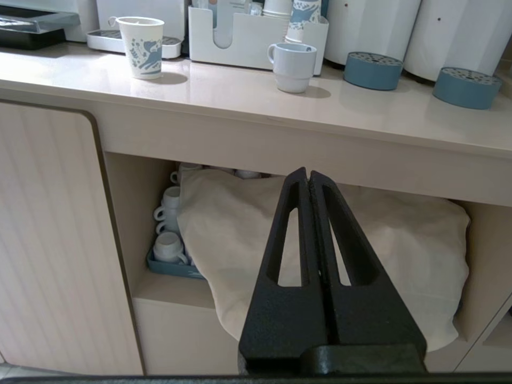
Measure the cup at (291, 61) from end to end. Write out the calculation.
Physical size ≈ 9.6 cm
Opposite edges: (291, 42), (291, 92)
Size in pixels = 92 - 42 = 50 px
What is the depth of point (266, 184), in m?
0.887
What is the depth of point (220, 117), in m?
0.542
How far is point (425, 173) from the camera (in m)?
0.575
